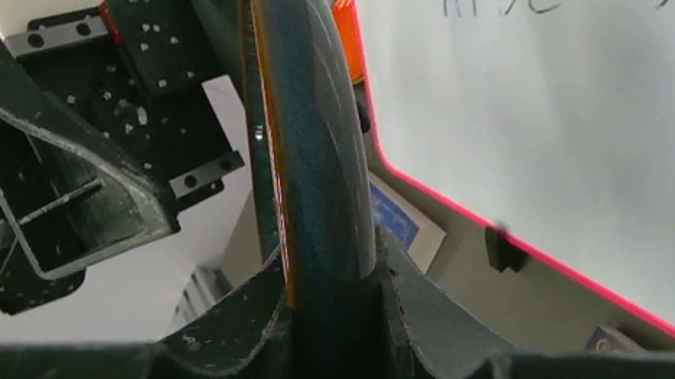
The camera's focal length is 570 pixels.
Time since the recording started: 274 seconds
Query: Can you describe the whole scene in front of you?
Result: A dark, glossy curved object stands upright in the middle of the view, close to the dark gripper parts at the bottom. To the right is a white board with a pinkish-red edge and some dark handwriting, and to the left is a black mechanical part with holes and worn specks. A pale surface and a few partly hidden items are in the background.
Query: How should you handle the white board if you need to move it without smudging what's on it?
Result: Hold it by its edges.
Query: gap between jaw tips and the point @ [310, 213]?
Result: 2.3 inches in a straight line.
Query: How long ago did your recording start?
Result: 274 seconds ago
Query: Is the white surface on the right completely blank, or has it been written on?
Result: It has been written on, with some dark handwriting near the top.
